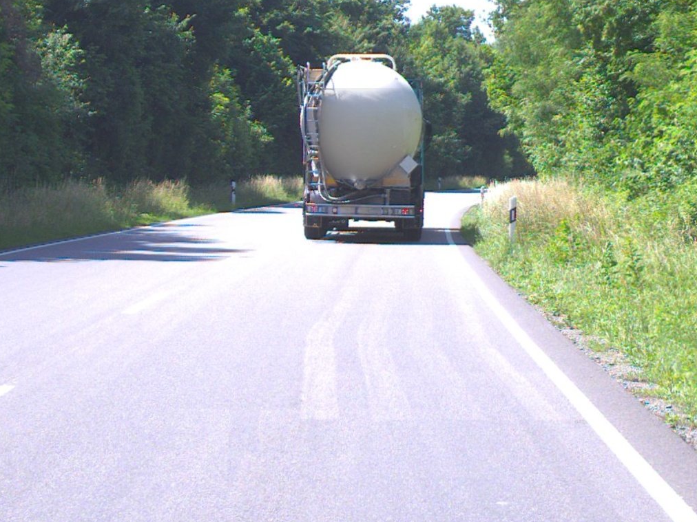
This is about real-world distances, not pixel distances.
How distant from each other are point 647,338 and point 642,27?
105 ft

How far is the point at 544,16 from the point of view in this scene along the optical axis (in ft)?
253

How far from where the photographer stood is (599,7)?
201ft

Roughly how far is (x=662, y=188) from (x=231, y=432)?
129ft

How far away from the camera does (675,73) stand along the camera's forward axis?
2117 inches

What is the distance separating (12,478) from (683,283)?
15.7 meters

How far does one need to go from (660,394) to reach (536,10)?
60605mm

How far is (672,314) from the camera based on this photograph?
2332cm

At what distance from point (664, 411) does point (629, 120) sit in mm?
48581

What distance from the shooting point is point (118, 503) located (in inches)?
418

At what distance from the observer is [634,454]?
1258 cm

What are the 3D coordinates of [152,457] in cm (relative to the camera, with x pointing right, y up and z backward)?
(-102, -102, -1236)

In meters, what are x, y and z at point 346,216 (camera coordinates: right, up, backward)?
(-0.05, 0.93, -50.34)

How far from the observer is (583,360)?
61.8 feet

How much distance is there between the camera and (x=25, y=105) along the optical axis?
68.9 metres

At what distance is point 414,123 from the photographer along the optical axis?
47618mm

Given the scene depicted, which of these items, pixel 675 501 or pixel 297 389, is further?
pixel 297 389

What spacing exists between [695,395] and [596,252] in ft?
59.4

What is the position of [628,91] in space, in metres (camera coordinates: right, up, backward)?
(7.63, 4.60, -64.08)
